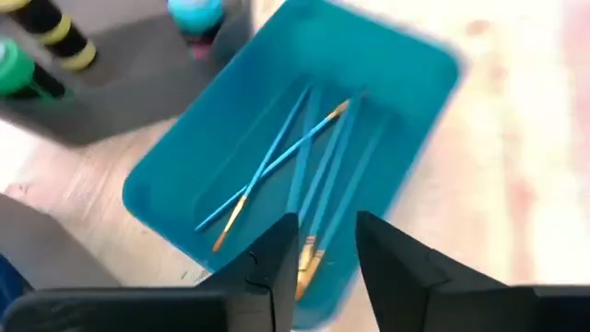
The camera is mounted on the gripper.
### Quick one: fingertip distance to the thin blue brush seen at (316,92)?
approx 6.3 inches

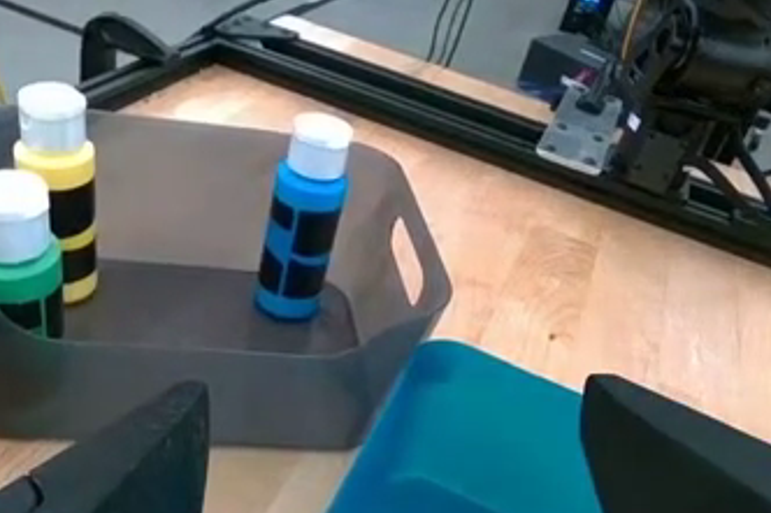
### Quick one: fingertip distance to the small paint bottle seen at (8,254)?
approx 7.3 inches

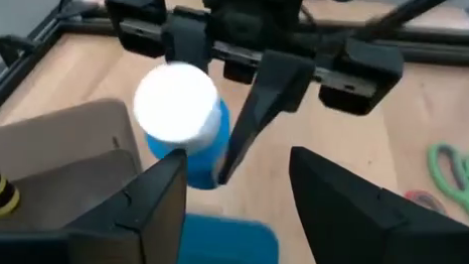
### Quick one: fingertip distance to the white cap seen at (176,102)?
approx 1.1 inches

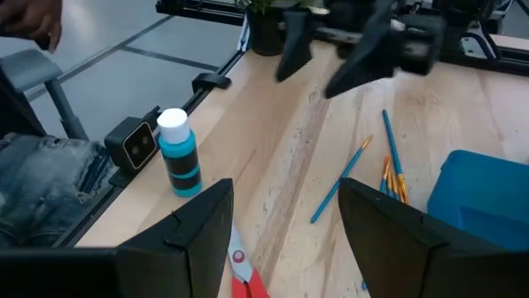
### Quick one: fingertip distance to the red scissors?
approx 6.9 inches

